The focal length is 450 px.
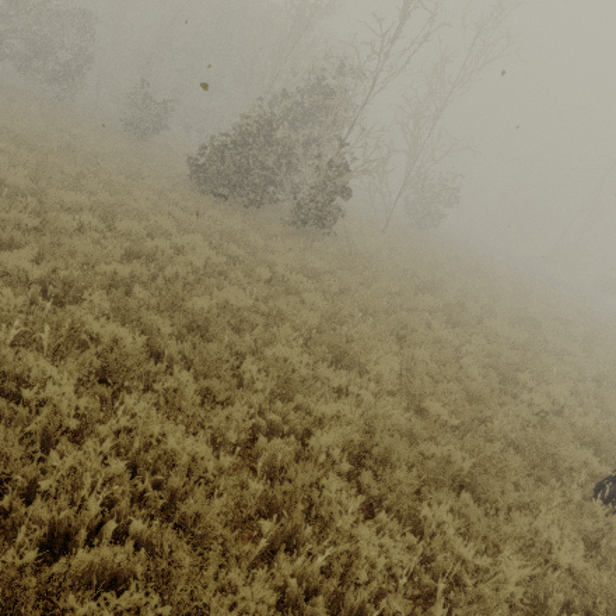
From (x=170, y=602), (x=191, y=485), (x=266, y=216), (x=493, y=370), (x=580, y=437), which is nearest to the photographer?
(x=170, y=602)

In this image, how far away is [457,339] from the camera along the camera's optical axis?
1078 centimetres

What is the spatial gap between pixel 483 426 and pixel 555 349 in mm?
8005

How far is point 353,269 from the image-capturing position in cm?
1372

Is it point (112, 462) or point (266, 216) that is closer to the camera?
point (112, 462)

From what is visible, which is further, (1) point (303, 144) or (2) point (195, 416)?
(1) point (303, 144)

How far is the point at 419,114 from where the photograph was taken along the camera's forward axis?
76.1 feet

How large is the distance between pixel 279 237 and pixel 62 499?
1133 cm

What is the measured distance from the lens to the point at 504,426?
802 centimetres

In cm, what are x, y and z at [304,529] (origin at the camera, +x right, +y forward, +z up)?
(-6, 444, -205)

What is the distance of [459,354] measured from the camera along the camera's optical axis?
10.5 meters

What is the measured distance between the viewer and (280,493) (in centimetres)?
421

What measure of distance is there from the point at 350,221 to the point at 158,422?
1891cm

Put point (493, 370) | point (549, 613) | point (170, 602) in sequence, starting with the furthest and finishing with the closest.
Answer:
point (493, 370)
point (549, 613)
point (170, 602)

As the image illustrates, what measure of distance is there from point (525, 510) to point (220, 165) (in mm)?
14013

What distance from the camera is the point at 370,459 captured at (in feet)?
18.6

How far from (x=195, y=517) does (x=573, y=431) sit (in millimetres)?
7500

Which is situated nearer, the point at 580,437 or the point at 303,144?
the point at 580,437

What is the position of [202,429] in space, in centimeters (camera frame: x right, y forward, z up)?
(-110, 467, -122)

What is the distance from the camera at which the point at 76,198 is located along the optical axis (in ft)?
30.6

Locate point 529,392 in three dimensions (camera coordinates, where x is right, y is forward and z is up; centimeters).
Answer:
(464, 1017, -172)

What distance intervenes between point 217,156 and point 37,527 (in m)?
14.5
